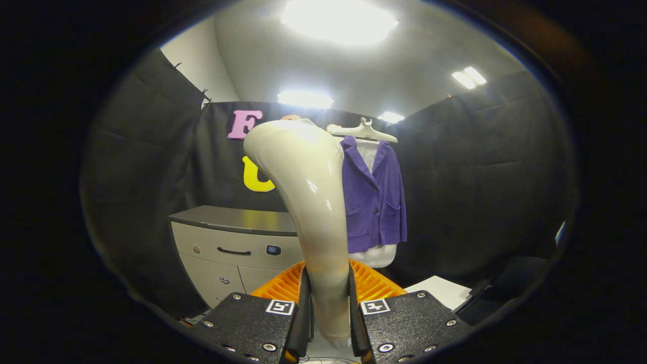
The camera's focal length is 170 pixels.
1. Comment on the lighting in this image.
Bright overhead lights, partly overexposed
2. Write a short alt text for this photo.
Fisheye view of a gripper holding a curved off-white object near a hanging purple jacket.
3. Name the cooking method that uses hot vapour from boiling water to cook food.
Steaming
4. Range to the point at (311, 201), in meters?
About 0.104m
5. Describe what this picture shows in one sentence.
A gripper with orange fingers holds a glossy, curved off-white object in front of a low cabinet and a purple jacket on a hanger, with black curtains all around.
